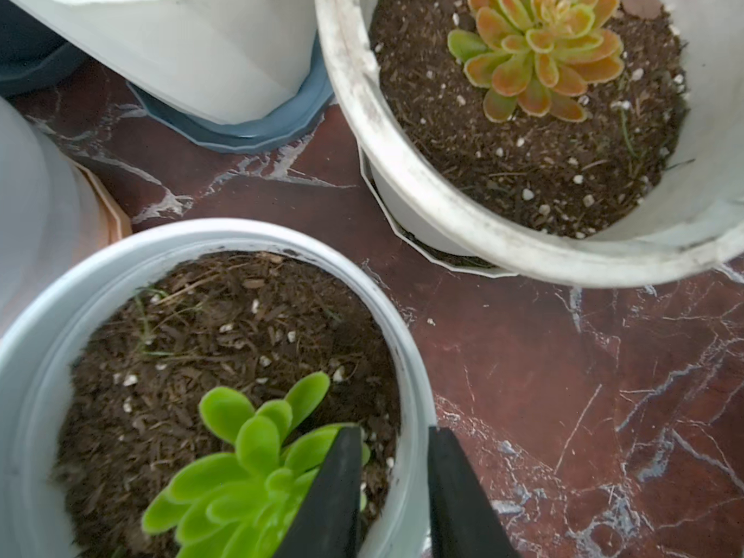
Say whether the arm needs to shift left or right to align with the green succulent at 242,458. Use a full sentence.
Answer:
In the photo, the green succulent at 242,458 is found to the left of the gripper.
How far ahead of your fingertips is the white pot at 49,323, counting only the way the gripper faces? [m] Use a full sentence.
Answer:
Projected onto the approach axis, the distance from the fingertips to the white pot at 49,323 comes to 0.026 meters.
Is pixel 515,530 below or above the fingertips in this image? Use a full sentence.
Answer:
In the image, pixel 515,530 is below the fingertips.
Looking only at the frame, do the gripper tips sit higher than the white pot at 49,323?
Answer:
No.
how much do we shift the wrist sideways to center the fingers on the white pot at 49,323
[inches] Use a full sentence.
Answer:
The left-right offset of the white pot at 49,323 with respect to the end effector is 4.2 inches to the left.
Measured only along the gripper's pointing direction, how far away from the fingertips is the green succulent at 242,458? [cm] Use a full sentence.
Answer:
The along-axis distance from the fingertips to the green succulent at 242,458 works out to 0.6 centimeters.
